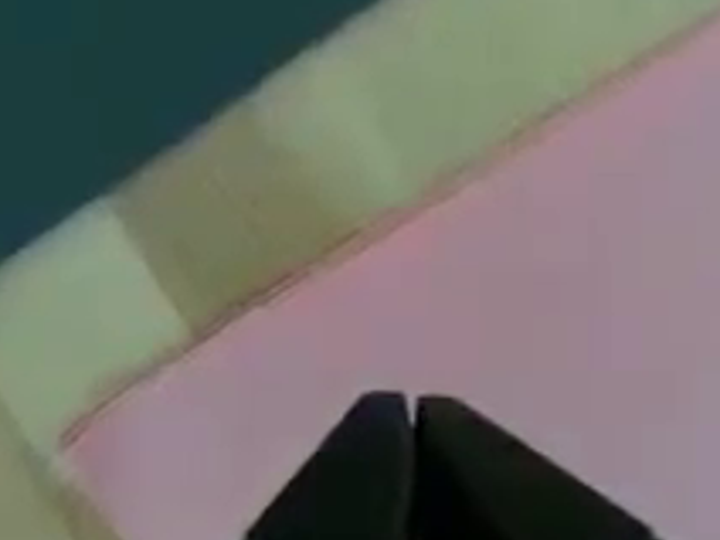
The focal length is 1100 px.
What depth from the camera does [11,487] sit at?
21.7 cm

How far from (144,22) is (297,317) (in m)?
0.062

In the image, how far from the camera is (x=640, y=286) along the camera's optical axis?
0.681 ft

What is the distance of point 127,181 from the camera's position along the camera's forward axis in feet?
0.680

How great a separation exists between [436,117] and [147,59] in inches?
2.14

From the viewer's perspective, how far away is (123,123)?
20.6 cm

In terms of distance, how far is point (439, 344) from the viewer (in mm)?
211

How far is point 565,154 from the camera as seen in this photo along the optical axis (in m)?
0.205

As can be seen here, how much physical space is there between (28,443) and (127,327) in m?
0.031

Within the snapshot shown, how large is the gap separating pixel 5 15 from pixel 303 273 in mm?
74

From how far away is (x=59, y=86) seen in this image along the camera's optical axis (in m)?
0.205

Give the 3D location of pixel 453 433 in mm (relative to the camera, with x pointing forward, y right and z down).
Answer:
(96, 8, 14)

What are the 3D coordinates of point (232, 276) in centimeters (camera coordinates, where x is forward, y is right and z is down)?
(21.0, -2.5, 0.1)

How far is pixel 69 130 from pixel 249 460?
72 mm

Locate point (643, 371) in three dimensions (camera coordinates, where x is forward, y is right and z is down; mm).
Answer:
(210, 53, 19)

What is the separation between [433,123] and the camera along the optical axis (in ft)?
0.670

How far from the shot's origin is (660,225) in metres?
0.206

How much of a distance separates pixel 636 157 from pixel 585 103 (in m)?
0.014
